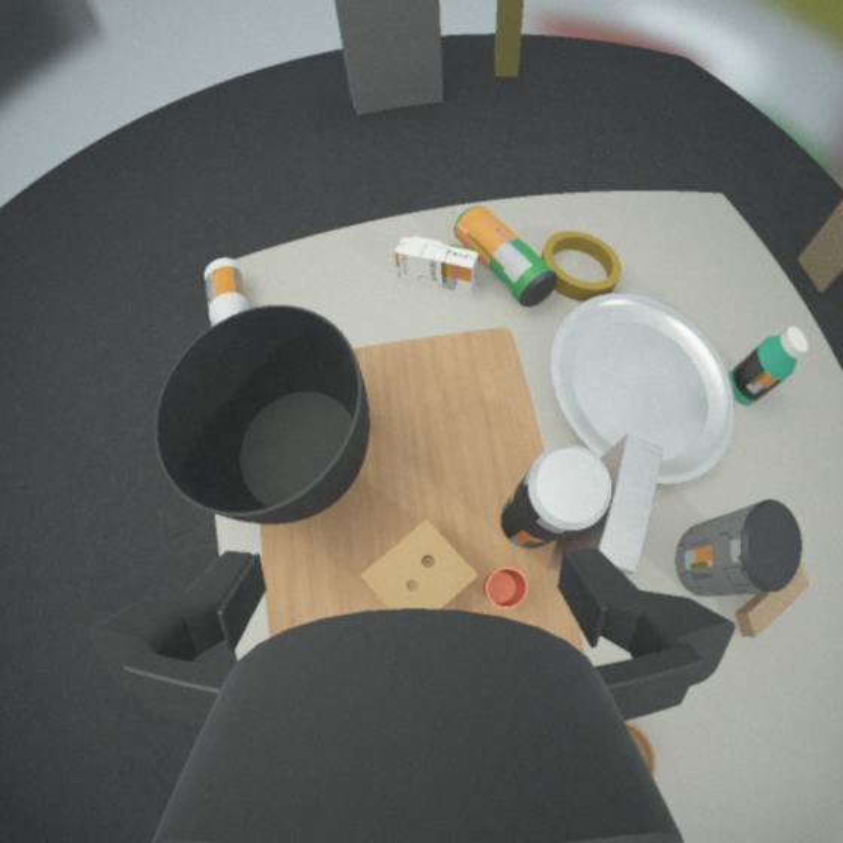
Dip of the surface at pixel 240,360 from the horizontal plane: 82 degrees
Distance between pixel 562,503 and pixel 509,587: 14.1 cm
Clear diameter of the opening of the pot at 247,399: 16.3 cm
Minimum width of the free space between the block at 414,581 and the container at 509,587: 0.9 cm
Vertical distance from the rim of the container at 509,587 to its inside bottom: 4.1 cm
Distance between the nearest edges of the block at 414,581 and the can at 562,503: 4.4 cm
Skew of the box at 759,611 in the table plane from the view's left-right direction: 21 degrees
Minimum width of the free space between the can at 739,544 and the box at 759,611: 3.4 cm
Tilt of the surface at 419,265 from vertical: 0 degrees
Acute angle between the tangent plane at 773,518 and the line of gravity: 90 degrees
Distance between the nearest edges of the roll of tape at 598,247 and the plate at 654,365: 0.7 cm
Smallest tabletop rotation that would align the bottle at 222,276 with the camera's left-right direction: 67 degrees
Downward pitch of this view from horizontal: 68 degrees
